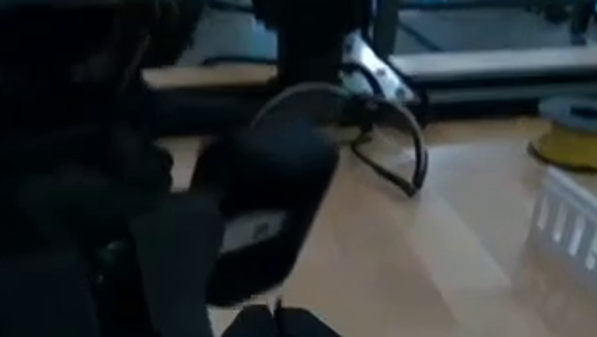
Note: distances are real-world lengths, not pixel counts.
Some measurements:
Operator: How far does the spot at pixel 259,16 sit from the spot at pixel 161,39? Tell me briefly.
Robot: Estimated: 375 mm.
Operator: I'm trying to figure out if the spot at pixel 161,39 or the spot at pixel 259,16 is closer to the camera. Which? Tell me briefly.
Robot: Closer: the spot at pixel 161,39
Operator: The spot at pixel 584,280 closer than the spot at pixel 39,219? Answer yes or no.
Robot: no
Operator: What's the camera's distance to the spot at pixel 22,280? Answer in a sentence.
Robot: The spot at pixel 22,280 sits about 117 mm away.
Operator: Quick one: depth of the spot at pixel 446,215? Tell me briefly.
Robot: 433 mm from the camera.
